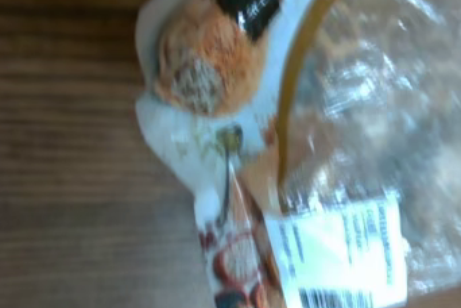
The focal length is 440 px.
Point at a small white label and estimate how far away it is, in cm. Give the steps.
Position in the image: (337, 245)
Opposite edges: (281, 274), (403, 251)
Apparent size = √((403 − 281)² + (274 − 251)²) = 124 px
Real size ≈ 3.8 cm
Depth = focal length × real size ÷ apparent size = 440 × 3.8 ÷ 124 = 13.5 cm
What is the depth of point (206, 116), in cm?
11.0
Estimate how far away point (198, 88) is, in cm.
10.7
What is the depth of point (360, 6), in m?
0.105
